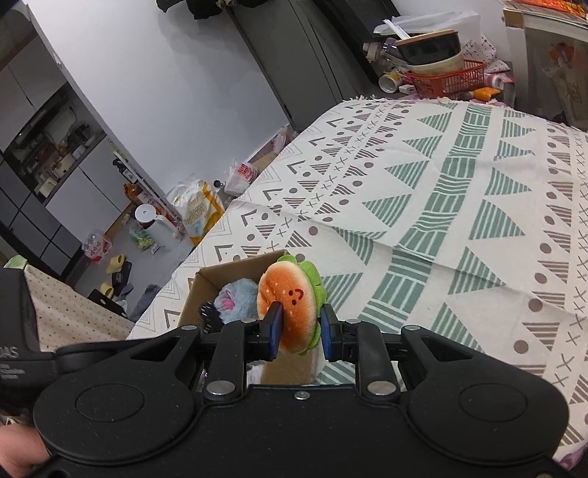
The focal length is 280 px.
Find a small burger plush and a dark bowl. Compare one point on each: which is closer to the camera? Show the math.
Small burger plush: pixel (289, 282), depth ≈ 14.4 cm
Dark bowl: pixel (436, 47), depth ≈ 43.3 cm
Depths: 14.4 < 43.3
Closer to the camera: small burger plush
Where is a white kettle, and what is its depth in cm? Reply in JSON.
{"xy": [156, 224], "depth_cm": 134.4}
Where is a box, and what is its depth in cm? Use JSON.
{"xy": [289, 369], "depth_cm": 23.5}
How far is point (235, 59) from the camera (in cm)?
128.8
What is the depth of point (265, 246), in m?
0.462
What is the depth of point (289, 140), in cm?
154.1
